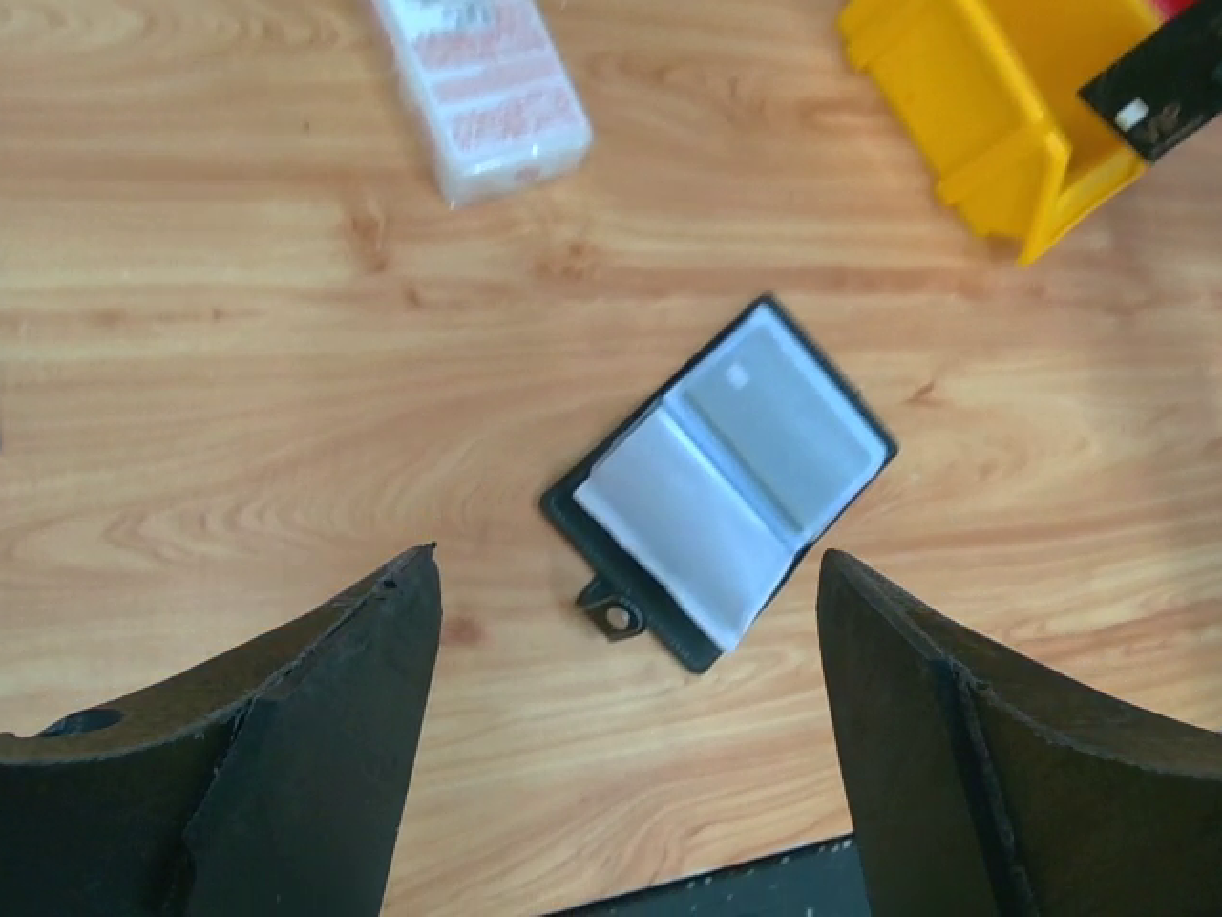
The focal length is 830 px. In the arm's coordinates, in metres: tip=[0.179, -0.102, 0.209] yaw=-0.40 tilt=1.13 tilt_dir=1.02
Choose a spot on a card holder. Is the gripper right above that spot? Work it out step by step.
Card holder: at (758, 415)
Where the gripper would land: (472, 607)
Gap right in the image ≈ 0.125 m
Gap up in the image ≈ 0.091 m
Image right, in the arm's axes = (cos(yaw), sin(yaw)) = (cos(-0.40), sin(-0.40)) = (0.921, -0.389)
Image up, in the arm's axes = (-sin(yaw), cos(yaw)) = (0.389, 0.921)
Move = gap right × image right + gap up × image up = 0.125 × (0.921, -0.389) + 0.091 × (0.389, 0.921) = (0.151, 0.035) m
Target = tip + move = (0.179, -0.102) + (0.151, 0.035) = (0.330, -0.067) m
Length of the move = √(0.151² + 0.035²) = 0.155 m
Lined up (within 0.02 m)? 0.155 ≥ 0.02, so no
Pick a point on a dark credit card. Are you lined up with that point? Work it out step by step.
Dark credit card: at (1158, 96)
Where the gripper would land: (472, 607)
Gap right in the image ≈ 0.290 m
Gap up in the image ≈ 0.239 m
Image right, in the arm's axes = (cos(yaw), sin(yaw)) = (cos(-0.40), sin(-0.40)) = (0.921, -0.389)
Image up, in the arm's axes = (-sin(yaw), cos(yaw)) = (0.389, 0.921)
Move = gap right × image right + gap up × image up = 0.290 × (0.921, -0.389) + 0.239 × (0.389, 0.921) = (0.360, 0.107) m
Target = tip + move = (0.179, -0.102) + (0.360, 0.107) = (0.539, 0.005) m
Length of the move = √(0.360² + 0.107²) = 0.376 m
Lined up (within 0.02 m)? 0.376 ≥ 0.02, so no
